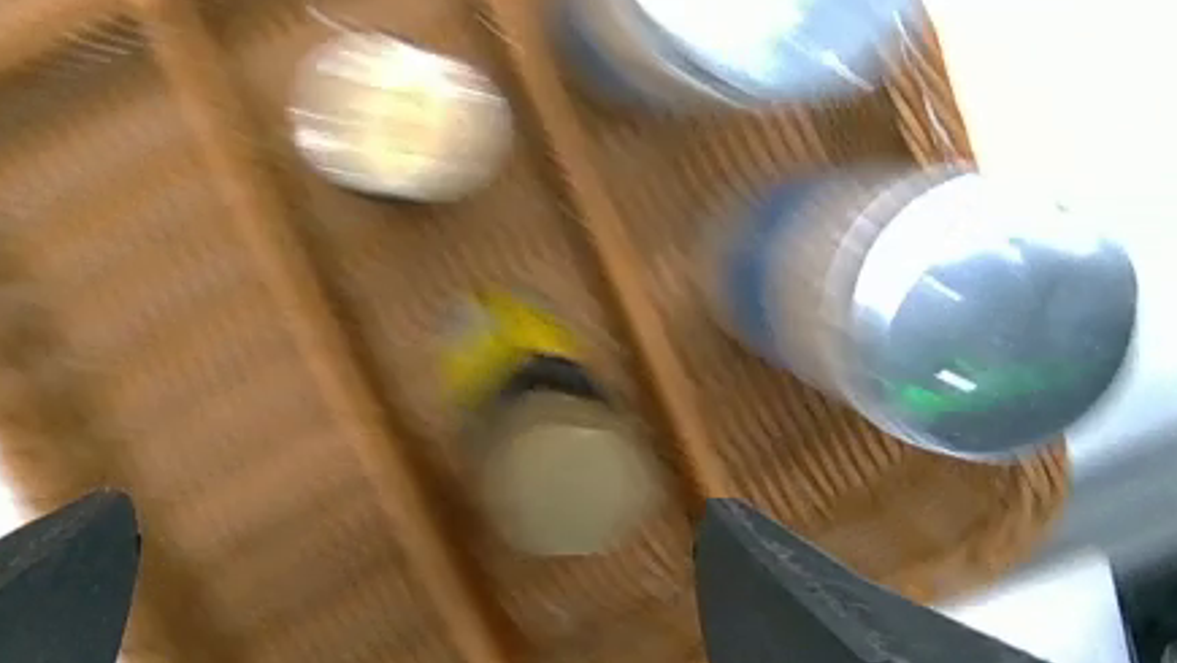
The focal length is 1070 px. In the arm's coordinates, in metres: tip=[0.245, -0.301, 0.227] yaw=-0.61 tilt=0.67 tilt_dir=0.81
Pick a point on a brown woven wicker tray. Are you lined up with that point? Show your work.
Brown woven wicker tray: pixel (171, 350)
Spot straight below the gripper: (362, 310)
Offset right in the picture ≈ -0.063 m
Offset up in the picture ≈ -0.012 m
Picture right, in the arm's axes = (cos(yaw), sin(yaw)) = (cos(-0.61), sin(-0.61)) = (0.820, -0.573)
Picture up, in the arm's axes = (-sin(yaw), cos(yaw)) = (0.573, 0.820)
Move = offset right × picture right + offset up × picture up = -0.063 × (0.820, -0.573) + (-0.012) × (0.573, 0.820) = (-0.059, 0.026) m
Goal = tip + move = (0.245, -0.301) + (-0.059, 0.026) = (0.186, -0.275) m
Length of the move = √((-0.059)² + 0.026²) = 0.064 m
Lined up (within 0.02 m)? 0.064 ≥ 0.02, so no
